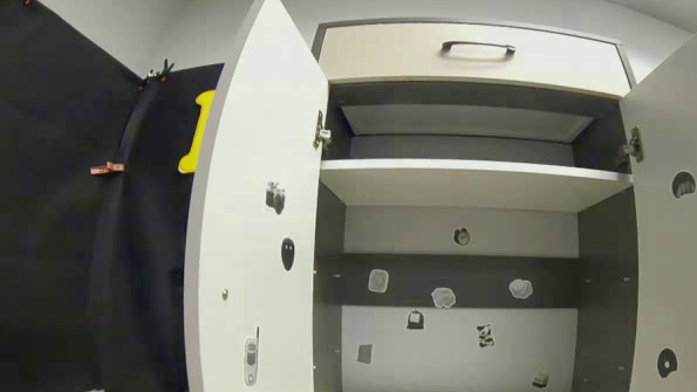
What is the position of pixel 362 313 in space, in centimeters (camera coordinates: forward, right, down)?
(67.7, 2.4, 25.0)

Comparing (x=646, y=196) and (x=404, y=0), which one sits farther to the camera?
(x=404, y=0)

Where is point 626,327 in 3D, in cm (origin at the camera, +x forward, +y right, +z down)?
(38.8, 38.8, 18.8)

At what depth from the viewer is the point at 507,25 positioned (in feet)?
1.718

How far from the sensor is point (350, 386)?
2.065 ft

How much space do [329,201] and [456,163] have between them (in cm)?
23.3

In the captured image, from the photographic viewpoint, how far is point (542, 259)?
2.075ft

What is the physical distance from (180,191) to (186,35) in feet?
2.552

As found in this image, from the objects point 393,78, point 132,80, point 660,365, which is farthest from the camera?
point 132,80

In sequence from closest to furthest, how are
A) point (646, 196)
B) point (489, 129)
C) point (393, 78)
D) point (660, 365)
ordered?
point (660, 365), point (646, 196), point (393, 78), point (489, 129)

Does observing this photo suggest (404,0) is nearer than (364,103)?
No

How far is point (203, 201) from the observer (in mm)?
268

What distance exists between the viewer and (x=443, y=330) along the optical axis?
2.068 ft

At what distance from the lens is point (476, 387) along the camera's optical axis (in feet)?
1.884

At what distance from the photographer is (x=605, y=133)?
52.0 centimetres

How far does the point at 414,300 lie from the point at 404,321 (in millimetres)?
49

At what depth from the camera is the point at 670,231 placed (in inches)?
12.27

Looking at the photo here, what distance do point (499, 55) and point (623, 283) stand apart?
1.404 ft

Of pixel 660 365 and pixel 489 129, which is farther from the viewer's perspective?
pixel 489 129

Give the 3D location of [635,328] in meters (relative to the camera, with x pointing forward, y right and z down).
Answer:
(0.359, 0.379, 0.178)

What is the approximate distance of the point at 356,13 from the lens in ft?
3.565

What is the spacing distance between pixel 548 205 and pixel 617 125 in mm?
212

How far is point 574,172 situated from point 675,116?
17.0 centimetres
